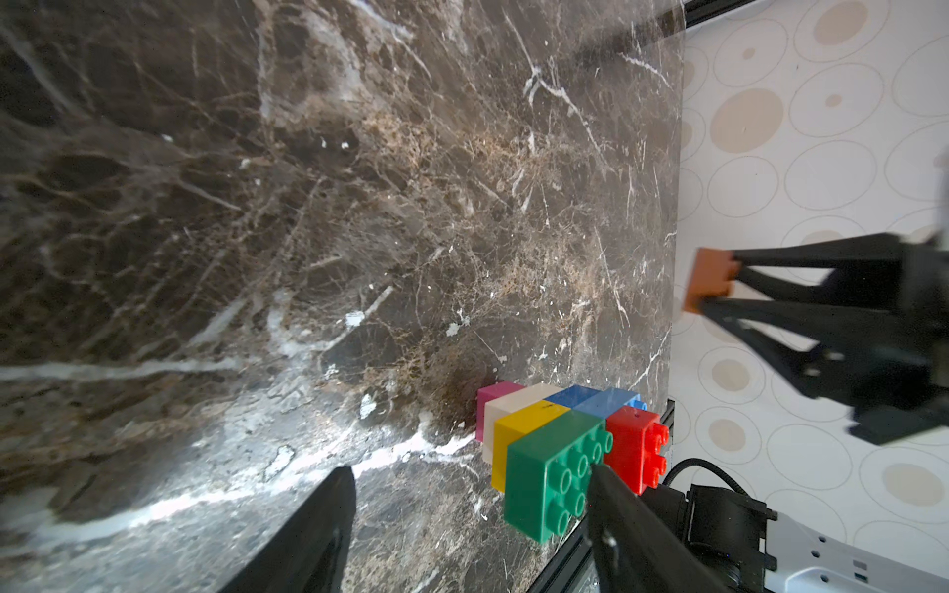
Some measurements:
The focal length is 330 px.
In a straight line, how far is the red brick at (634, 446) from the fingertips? 4.5 inches.
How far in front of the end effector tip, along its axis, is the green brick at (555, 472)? 1.1 inches.
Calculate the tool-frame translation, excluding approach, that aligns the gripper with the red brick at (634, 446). Right by 3.3 inches; down by 2.1 inches.
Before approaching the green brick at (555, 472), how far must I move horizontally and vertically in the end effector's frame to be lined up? Right by 1.4 inches; down by 1.3 inches.
